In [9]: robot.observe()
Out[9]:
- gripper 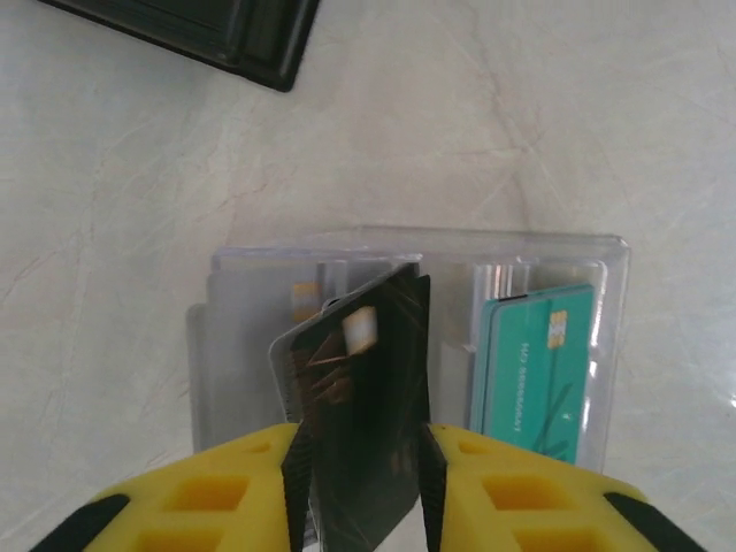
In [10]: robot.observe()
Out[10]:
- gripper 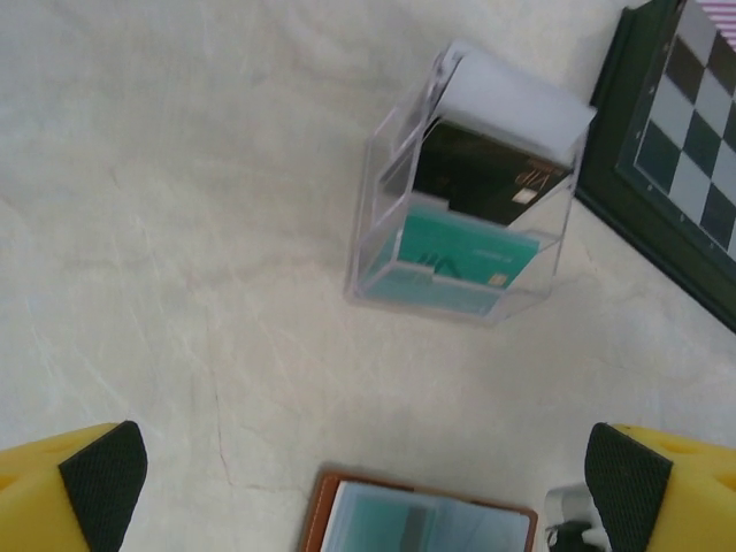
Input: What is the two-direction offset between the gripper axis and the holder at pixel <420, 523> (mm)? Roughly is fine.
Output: 32 mm to the right; 159 mm down
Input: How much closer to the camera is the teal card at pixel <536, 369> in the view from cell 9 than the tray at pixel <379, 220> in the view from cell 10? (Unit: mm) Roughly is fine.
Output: 99 mm
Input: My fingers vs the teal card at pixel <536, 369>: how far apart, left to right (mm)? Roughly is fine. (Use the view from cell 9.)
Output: 50 mm to the right
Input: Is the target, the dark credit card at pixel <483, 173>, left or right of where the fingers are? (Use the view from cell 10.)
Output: Right
